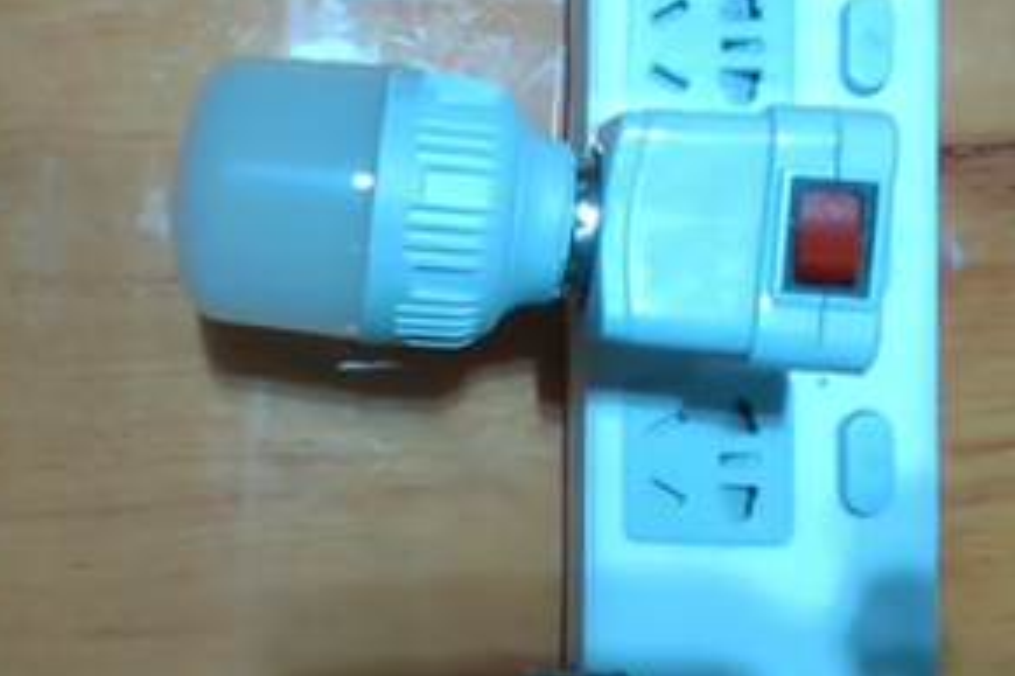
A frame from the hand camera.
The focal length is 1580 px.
1. If this photo were rotated 180 degrees, which side would the red switch be on, left or right?
left
2. If the camera pans left, will the socket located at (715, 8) drift toward the middle of the frame?
no
3. Picture a shutter sliding up over the image from the bottom. Which gets covered first: the socket or the bulb?
the bulb
4. Turned a quarter turn counterclockwise, would the bulb sit above the red switch in the picture?
no
5. Would you need to subtract from the socket's x-coordinate to reach the centre's x?
yes
